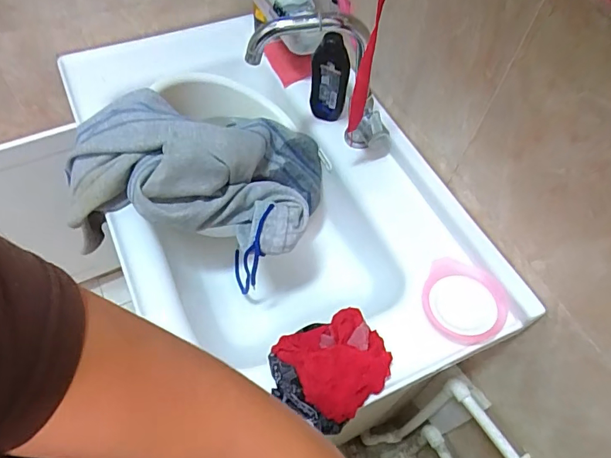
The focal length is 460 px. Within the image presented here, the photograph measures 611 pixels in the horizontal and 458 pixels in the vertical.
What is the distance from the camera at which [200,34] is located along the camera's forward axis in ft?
3.153

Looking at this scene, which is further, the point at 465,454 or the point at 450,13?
the point at 465,454

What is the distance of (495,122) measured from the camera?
1.967ft

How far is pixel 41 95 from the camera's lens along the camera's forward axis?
90.7 centimetres

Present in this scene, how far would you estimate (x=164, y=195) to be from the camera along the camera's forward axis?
24.48 inches

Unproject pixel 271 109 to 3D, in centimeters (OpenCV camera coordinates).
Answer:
(-6.7, -23.6, 91.3)

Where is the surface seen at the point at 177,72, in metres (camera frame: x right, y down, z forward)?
(-0.283, -0.348, 1.030)

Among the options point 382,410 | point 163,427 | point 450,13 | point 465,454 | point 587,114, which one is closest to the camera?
point 163,427

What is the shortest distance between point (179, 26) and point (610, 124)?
0.788 meters

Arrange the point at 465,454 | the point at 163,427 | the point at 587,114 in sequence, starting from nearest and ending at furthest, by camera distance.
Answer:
the point at 163,427, the point at 587,114, the point at 465,454

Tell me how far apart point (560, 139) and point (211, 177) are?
0.430 m

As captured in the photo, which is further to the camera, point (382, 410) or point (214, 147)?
point (382, 410)

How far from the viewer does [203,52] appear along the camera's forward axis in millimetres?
1011

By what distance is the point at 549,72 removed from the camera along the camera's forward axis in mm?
501

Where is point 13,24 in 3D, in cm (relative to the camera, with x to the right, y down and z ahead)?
(-49.6, -34.7, 78.8)

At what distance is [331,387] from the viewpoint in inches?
21.44

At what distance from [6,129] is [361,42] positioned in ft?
2.426

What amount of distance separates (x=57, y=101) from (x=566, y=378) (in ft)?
3.306

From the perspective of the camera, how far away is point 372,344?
1.986 ft

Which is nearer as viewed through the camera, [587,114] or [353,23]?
[587,114]

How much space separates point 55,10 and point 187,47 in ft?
0.846

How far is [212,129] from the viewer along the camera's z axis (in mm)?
684

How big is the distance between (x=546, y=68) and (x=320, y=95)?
394mm
